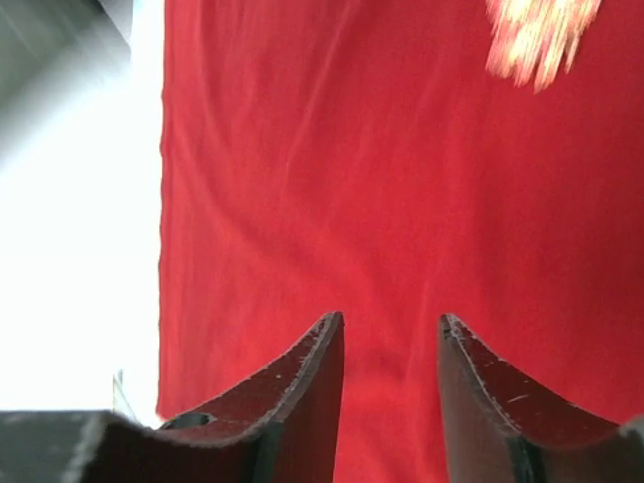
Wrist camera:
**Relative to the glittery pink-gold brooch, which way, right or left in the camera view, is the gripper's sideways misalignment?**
Left.

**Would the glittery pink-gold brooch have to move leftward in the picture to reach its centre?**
Yes.

